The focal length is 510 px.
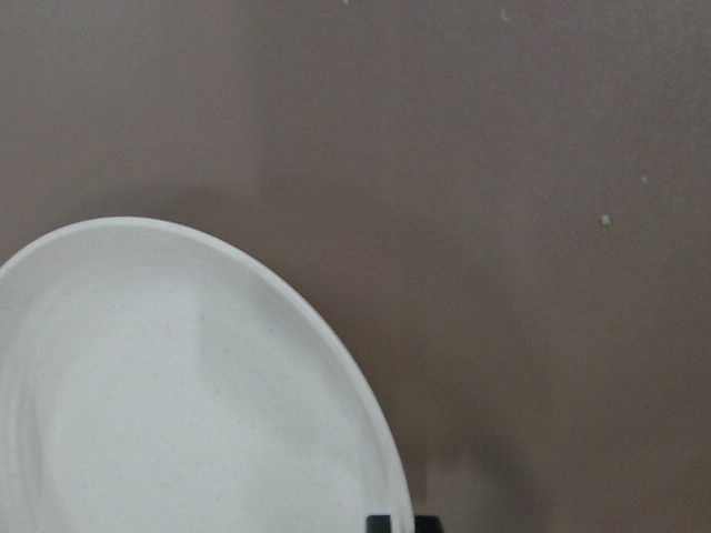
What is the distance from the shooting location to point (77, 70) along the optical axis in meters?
0.210

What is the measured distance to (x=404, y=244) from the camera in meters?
0.171

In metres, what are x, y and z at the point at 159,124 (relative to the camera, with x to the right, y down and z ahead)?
(-0.076, -0.054, 0.199)

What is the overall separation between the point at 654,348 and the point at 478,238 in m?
0.060

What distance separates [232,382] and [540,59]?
14.8cm

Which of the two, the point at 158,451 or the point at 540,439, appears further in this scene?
the point at 158,451

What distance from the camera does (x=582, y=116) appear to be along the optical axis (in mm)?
152

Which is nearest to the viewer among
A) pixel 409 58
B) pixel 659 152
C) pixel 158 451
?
pixel 659 152

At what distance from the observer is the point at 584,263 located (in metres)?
0.154

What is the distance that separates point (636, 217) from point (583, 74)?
44mm

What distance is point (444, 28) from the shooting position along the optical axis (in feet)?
0.533

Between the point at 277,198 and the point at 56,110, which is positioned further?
the point at 56,110

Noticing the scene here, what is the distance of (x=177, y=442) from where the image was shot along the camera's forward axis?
19.7 cm

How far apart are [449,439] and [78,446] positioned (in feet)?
0.506

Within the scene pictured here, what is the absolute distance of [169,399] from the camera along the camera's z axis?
0.197m

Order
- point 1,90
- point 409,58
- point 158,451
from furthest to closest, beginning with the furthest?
point 1,90, point 158,451, point 409,58

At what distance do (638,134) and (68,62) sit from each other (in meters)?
0.214

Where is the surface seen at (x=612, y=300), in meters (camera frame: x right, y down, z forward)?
(0.076, 0.011, 0.152)

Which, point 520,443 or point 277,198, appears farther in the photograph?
point 277,198

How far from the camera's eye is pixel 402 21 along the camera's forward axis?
0.546 feet

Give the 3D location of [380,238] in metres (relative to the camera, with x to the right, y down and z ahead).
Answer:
(0.008, -0.009, 0.173)

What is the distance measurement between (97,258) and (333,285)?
8.8 cm

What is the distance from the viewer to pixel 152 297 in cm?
19.1
